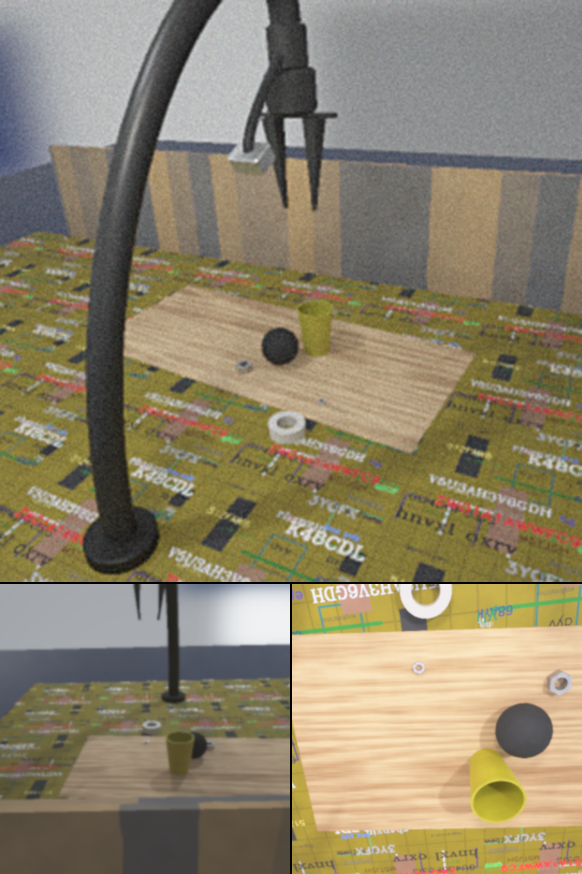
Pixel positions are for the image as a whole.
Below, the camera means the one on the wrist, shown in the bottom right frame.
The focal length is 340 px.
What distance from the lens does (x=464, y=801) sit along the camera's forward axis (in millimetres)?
520

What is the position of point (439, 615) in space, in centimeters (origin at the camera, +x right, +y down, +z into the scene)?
(0.3, -13.1, 40.1)

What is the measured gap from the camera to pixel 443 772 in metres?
0.49

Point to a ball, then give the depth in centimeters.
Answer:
(524, 730), 39.8 centimeters

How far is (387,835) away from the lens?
1.786 feet

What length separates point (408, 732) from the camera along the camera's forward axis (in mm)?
464

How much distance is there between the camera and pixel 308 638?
403 millimetres

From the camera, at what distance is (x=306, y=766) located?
480mm

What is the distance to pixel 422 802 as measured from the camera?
1.697 ft

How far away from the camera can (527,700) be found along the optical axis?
0.45 metres

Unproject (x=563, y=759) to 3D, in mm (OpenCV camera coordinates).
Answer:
(180, 44, 494)

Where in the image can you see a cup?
(495, 794)

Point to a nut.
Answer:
(419, 670)
